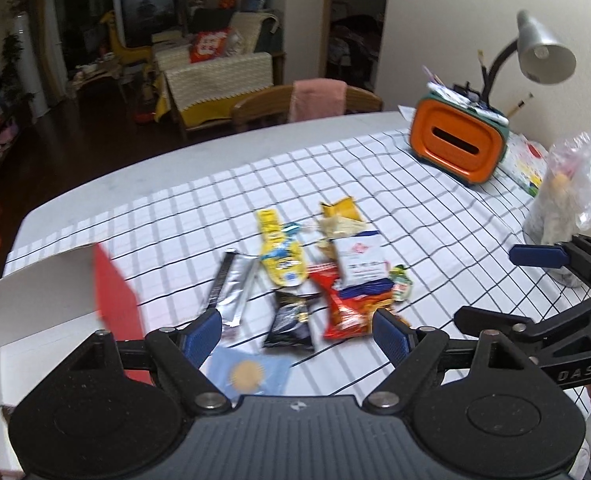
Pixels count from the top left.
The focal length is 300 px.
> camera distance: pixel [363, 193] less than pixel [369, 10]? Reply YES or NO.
YES
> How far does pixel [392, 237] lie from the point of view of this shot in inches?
Pixel [392, 237] sits about 16.3 inches away.
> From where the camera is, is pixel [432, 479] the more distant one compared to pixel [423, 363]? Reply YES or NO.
NO
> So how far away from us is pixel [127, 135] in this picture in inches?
I'd estimate 80.7 inches.
